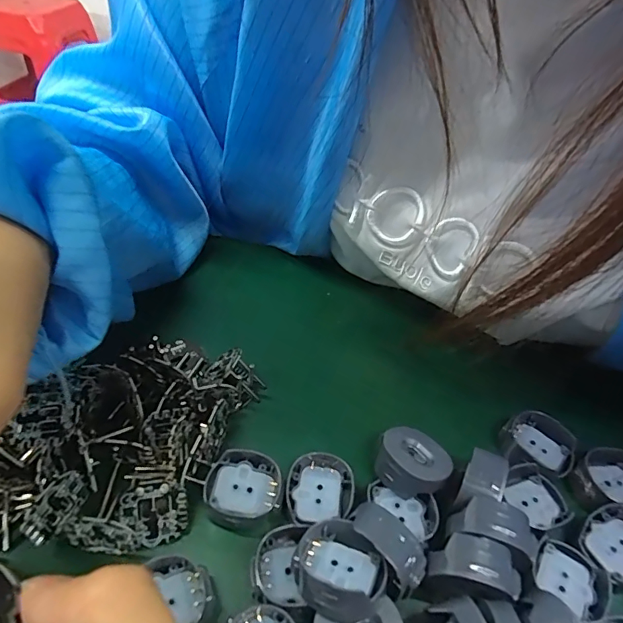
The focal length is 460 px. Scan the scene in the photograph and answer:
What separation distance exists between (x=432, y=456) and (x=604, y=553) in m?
0.07

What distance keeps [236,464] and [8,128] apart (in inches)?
5.19

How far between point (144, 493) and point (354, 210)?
0.15 meters

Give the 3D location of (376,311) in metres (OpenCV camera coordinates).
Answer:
(0.036, 0.000, 0.259)

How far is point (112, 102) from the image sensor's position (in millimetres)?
255

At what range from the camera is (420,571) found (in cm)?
14.7

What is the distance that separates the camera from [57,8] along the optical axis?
1580 mm

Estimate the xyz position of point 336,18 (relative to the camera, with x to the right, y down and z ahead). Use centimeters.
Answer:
(1.0, -11.7, 18.4)

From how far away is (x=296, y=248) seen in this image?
28.2 centimetres

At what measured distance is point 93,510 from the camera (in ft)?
0.56

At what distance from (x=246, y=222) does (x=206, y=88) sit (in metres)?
0.09

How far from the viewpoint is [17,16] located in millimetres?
1546

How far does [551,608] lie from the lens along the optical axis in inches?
5.45

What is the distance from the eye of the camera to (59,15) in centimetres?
157.9

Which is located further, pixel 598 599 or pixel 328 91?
pixel 328 91

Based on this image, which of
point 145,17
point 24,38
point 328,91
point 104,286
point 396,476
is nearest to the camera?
point 104,286

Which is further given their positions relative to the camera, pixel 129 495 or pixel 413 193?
pixel 413 193

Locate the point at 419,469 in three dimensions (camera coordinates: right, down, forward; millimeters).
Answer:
(41, 60, 175)

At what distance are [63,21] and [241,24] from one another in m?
1.84

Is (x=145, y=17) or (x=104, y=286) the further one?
(x=145, y=17)

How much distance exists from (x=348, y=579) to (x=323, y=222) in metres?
0.17

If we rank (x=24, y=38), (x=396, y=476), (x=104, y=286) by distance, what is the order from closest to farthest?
(x=104, y=286) < (x=396, y=476) < (x=24, y=38)

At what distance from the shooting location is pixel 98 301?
148mm
